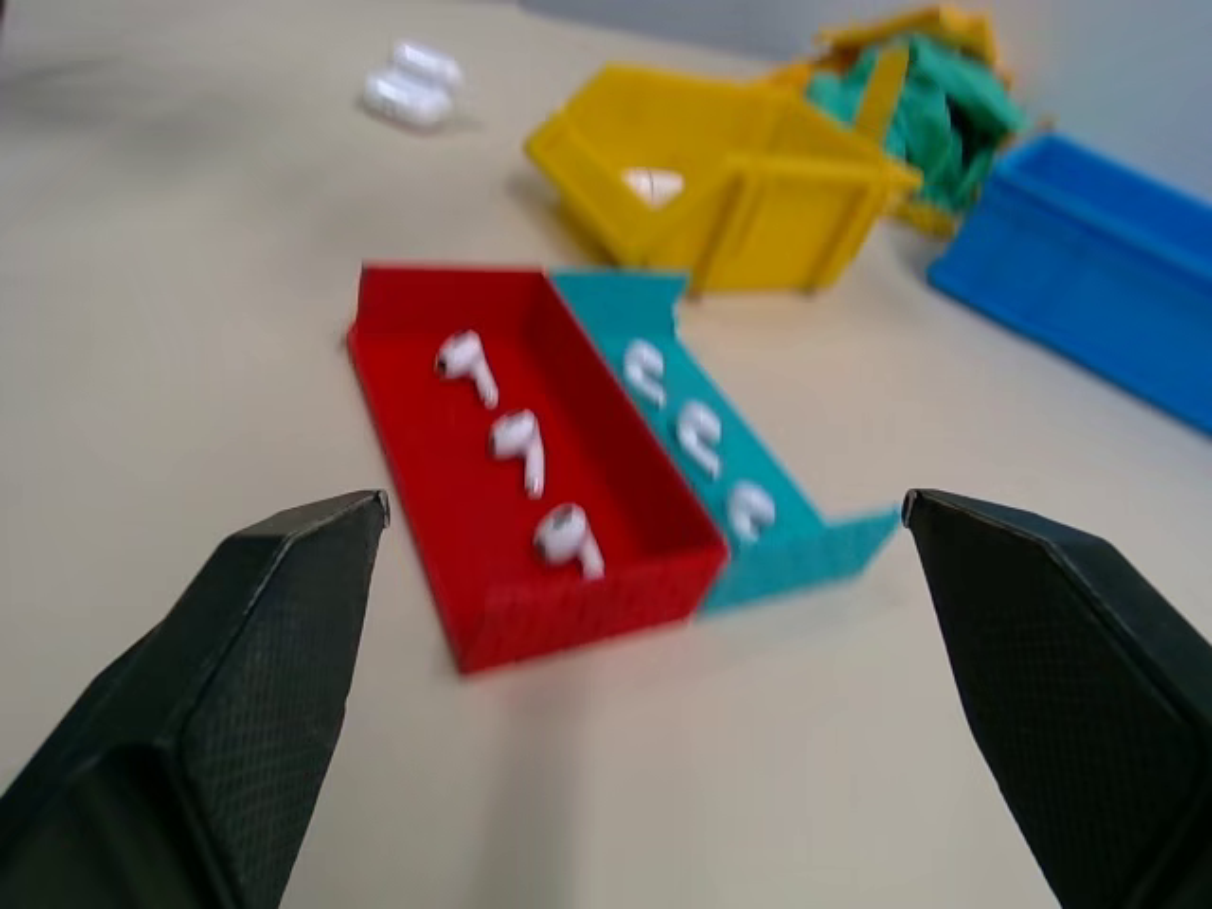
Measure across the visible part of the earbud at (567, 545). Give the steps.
Real size ≈ 1.7 cm
Opposite edges: (541, 556), (592, 536)
Size in pixels = √((592 − 541)² + (556 − 536)²) = 55 px
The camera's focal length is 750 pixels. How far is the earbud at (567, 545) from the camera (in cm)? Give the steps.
Distance = focal length × real size ÷ size in pixels = 750 × 1.7 ÷ 55 = 23.2 cm
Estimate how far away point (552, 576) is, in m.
0.228
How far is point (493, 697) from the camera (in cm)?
19.6
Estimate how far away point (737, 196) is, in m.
0.357
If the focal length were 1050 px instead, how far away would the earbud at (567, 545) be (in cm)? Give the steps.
Distance = focal length × real size ÷ size in pixels = 1050 × 1.7 ÷ 55 = 32.5 cm
